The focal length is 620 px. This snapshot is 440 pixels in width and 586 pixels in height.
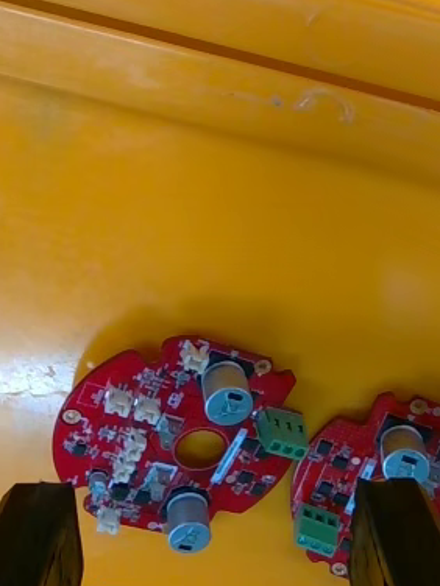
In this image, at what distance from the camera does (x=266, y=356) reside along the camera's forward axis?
0.228m

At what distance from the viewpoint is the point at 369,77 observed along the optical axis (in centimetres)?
12.1

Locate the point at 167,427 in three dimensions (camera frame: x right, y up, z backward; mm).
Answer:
(-19, -48, -228)

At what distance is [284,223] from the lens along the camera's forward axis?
204 millimetres

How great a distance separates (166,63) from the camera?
12.0 cm

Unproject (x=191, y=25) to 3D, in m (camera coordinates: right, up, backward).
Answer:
(-0.006, 0.054, -0.117)

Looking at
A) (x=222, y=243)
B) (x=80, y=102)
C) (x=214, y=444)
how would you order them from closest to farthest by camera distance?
(x=80, y=102)
(x=222, y=243)
(x=214, y=444)

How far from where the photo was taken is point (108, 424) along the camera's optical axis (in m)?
0.225

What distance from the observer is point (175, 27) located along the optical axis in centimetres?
11.8

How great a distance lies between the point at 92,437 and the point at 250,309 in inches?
2.88

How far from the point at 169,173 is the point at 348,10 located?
0.305ft

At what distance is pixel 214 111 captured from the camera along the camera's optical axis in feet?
0.411

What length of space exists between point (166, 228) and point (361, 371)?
90mm

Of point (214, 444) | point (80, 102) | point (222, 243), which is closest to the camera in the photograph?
point (80, 102)

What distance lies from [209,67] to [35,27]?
0.036 metres

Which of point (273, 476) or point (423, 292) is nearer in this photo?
point (423, 292)

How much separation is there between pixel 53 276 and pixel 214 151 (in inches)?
2.82

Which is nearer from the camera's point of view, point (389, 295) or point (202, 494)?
point (389, 295)

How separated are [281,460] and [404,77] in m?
0.165

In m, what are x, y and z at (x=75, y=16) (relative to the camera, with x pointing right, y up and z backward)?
(-0.029, 0.055, -0.117)

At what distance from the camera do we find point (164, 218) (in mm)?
204

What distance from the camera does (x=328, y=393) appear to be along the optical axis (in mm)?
236

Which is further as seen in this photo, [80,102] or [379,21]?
[80,102]
